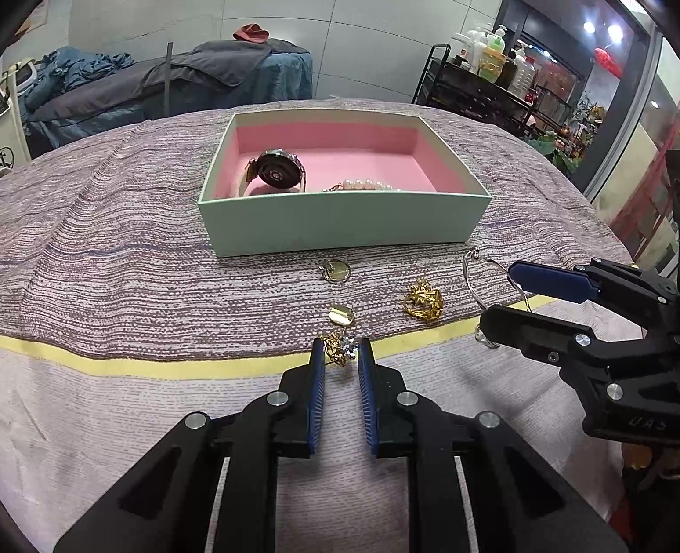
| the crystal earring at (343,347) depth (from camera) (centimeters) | 14 |
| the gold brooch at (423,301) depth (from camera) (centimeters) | 17 |
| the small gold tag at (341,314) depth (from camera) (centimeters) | 16 |
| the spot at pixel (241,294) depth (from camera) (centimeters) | 16 |
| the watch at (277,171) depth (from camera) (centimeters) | 20 |
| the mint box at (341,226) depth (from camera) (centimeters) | 17 |
